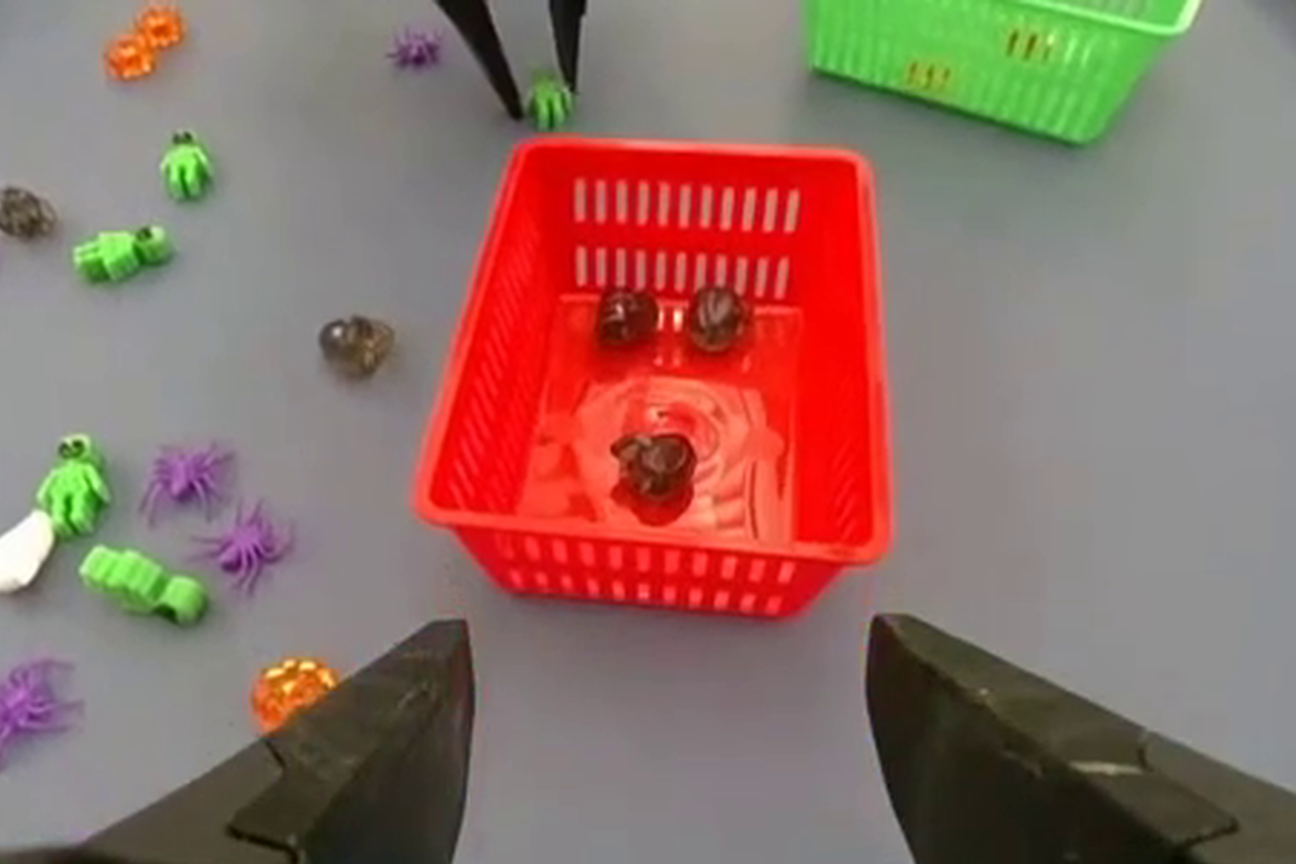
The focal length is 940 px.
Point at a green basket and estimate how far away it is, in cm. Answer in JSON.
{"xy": [1032, 61], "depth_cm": 35.9}
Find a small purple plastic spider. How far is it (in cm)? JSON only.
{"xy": [15, 707], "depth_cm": 25.8}
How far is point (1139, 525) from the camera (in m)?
0.28
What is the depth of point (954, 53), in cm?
37.4
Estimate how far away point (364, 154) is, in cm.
39.9
